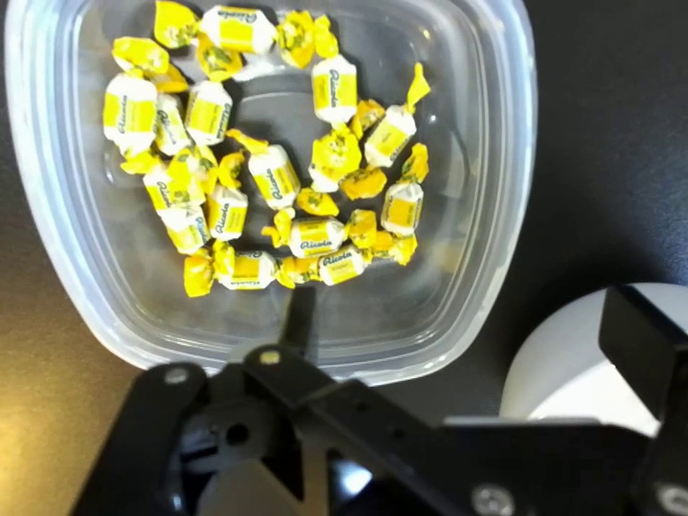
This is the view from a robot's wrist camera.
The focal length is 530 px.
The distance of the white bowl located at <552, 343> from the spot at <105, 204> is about 19.7 centimeters.
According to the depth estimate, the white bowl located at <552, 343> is 21.8 centimeters from the camera.
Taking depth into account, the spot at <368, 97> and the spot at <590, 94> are 9.3 centimeters apart.
